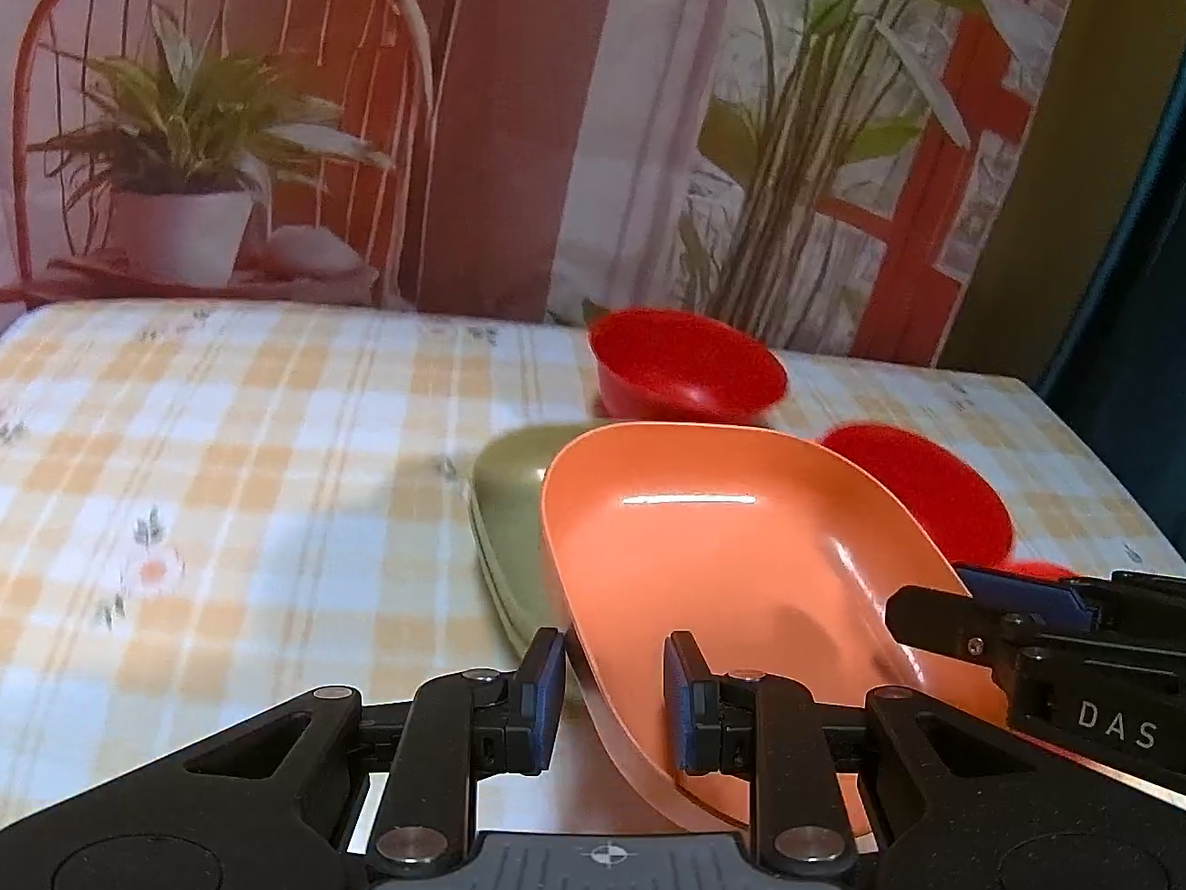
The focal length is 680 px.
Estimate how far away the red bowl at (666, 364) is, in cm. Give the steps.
Actual span ≈ 11.5 cm
Edge pixels: (596, 362), (783, 369)
Span in the image = √((783 - 596)² + (369 - 362)²) = 187 px
Distance from the camera = focal length · actual span / span in the image = 680 · 11.5 / 187 = 41.8 cm
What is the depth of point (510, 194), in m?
0.51
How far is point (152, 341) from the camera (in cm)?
38.6
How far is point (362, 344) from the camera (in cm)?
42.9
